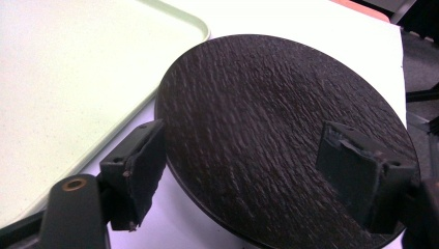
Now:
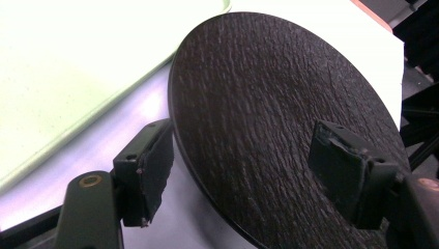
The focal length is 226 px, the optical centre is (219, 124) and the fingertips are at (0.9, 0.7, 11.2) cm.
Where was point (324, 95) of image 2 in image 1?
[311, 94]
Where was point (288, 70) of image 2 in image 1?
[271, 77]
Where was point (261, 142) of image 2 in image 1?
[249, 147]
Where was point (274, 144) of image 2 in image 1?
[263, 147]
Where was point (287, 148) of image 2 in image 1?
[276, 149]
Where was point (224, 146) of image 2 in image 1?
[211, 155]
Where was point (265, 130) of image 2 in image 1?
[252, 135]
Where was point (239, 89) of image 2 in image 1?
[223, 104]
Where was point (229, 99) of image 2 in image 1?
[214, 114]
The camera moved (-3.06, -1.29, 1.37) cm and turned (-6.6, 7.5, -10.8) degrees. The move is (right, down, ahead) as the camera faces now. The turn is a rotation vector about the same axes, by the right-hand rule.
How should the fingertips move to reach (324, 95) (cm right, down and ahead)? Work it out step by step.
In image 1: (311, 94)
Lens distortion: small
Without the rotation = (311, 94) rotated by (6.6, -7.5, 10.8) degrees = (286, 84)
Shift in x = 286 − 324 = -38 px
Pixels from centre = 286 − 219 = 67 px
Depth = (focal length × move right − pixels from centre × move ahead) ÷ shift = (226 × (-3.06) − 67 × 1.37) ÷ (-38) = (-691.56 − 91.79) ÷ (-38) = -783.35 ÷ (-38) = 20.6 cm
Right of the camera = (x − centre x) × depth ÷ focal length = (324 − 219) × 20.6 ÷ 226 = 9.6 cm
Down from the camera = (y − centre y) × depth ÷ focal length = (95 − 124) × 20.6 ÷ 226 = -2.6 cm
From the fingertips = (right, down, depth) − fingertips = (9.6, -2.6, 20.6) − (0.9, 0.7, 11.2) = (8.7, -3.3, 9.4) cm
Would closing now pinch that exact spot? no
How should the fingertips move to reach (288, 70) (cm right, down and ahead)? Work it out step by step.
In image 1: (271, 77)
Lens distortion: small
Without the rotation = (271, 77) rotated by (6.6, -7.5, 10.8) degrees = (252, 59)
Shift in x = 252 − 288 = -36 px
Pixels from centre = 252 − 219 = 33 px
Depth = (focal length × move right − pixels from centre × move ahead) ÷ shift = (226 × (-3.06) − 33 × 1.37) ÷ (-36) = (-691.56 − 45.21) ÷ (-36) = -736.77 ÷ (-36) = 20.5 cm
Right of the camera = (x − centre x) × depth ÷ focal length = (288 − 219) × 20.5 ÷ 226 = 6.3 cm
Down from the camera = (y − centre y) × depth ÷ focal length = (70 − 124) × 20.5 ÷ 226 = -4.9 cm
From the fingertips = (right, down, depth) − fingertips = (6.3, -4.9, 20.5) − (0.9, 0.7, 11.2) = (5.4, -5.6, 9.3) cm
Would closing now pinch that exact spot? no
